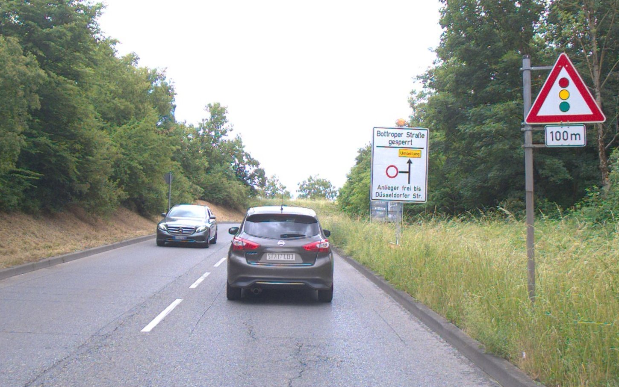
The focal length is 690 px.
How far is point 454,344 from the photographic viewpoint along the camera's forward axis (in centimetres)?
794

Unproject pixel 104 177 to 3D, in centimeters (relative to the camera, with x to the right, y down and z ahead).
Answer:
(-828, -60, 2768)

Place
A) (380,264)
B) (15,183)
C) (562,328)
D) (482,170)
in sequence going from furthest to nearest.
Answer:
(482,170) > (15,183) > (380,264) > (562,328)

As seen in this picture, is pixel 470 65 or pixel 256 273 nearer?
pixel 256 273

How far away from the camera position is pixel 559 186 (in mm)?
28797

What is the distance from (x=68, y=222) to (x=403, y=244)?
16.1 m

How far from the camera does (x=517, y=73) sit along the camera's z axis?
26.4m

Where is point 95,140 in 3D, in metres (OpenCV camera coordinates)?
(-7.53, -1.76, 24.10)

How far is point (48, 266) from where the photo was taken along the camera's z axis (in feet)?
50.6

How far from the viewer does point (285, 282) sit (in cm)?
1069

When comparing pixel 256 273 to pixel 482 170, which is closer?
pixel 256 273

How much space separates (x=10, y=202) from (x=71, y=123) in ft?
14.4

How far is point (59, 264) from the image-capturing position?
1631 cm

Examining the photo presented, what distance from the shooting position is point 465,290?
8.74m

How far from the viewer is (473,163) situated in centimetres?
3056

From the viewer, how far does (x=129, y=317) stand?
9478 millimetres

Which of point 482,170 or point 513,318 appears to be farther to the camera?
point 482,170

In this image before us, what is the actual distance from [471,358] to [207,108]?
70.4 m

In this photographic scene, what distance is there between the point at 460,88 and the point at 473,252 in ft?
70.5

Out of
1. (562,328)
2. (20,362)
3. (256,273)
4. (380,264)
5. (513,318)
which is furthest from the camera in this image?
(380,264)

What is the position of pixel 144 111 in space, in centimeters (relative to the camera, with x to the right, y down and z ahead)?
(-806, -380, 3366)

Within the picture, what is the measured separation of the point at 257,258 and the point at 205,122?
6775 cm

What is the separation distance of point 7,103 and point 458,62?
2061cm
